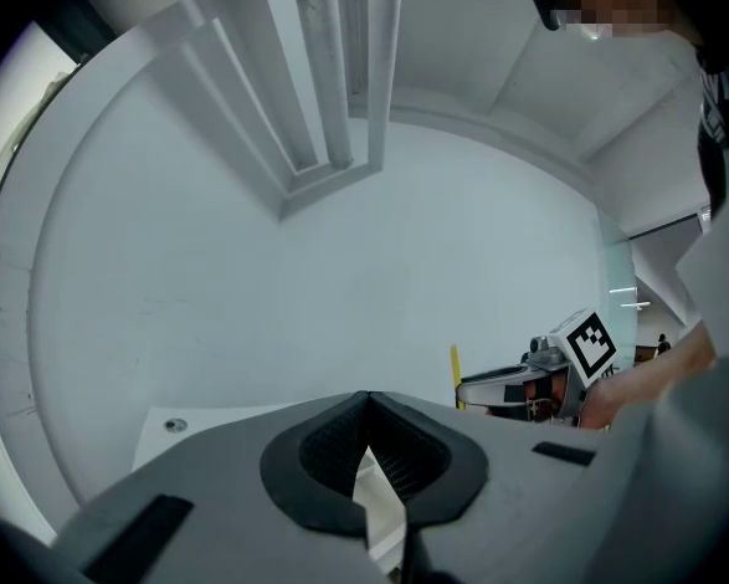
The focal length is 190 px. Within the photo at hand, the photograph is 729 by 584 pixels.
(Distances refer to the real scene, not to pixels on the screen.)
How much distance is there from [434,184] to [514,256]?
64.2cm

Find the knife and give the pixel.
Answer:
(455, 372)

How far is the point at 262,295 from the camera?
3.060ft

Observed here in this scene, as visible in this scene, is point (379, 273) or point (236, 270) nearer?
point (236, 270)

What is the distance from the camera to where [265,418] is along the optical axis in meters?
0.064

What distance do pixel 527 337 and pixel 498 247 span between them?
1.781 ft

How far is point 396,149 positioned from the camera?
1.052 m

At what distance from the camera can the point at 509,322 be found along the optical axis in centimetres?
86.9

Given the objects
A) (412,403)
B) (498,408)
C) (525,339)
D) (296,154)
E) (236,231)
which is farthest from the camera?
(296,154)

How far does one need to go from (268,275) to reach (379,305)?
24.02 inches

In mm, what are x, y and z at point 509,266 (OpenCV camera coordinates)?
(832, -154, 914)

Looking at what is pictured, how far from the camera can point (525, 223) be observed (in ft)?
3.132

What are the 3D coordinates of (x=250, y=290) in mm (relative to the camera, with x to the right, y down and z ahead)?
(-558, -13, 836)

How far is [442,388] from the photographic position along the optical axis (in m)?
0.836

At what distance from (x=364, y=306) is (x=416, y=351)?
1.110 ft

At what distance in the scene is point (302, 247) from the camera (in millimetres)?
967

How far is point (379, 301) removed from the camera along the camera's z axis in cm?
91.1

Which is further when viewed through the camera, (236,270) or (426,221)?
(426,221)
